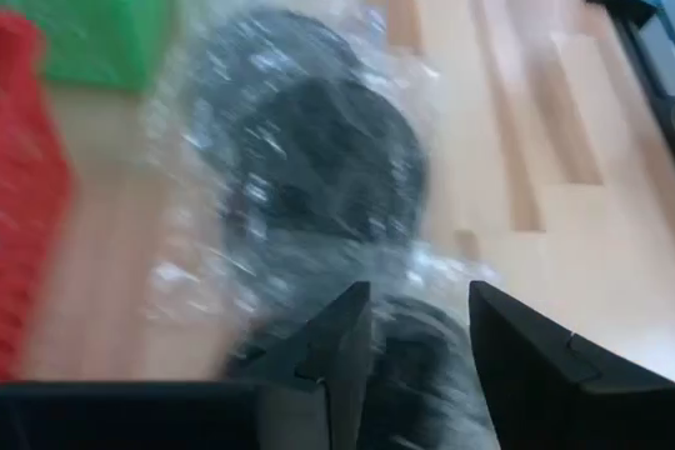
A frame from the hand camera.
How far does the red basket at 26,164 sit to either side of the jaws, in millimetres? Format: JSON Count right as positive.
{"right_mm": -109}
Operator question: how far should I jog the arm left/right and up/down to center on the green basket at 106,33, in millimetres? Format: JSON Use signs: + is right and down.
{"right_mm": -100, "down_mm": -70}
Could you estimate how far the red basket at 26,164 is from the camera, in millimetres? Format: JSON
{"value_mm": 109}
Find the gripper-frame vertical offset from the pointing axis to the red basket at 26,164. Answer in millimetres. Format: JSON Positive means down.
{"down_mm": -35}
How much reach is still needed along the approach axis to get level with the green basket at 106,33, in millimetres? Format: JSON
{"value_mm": 44}
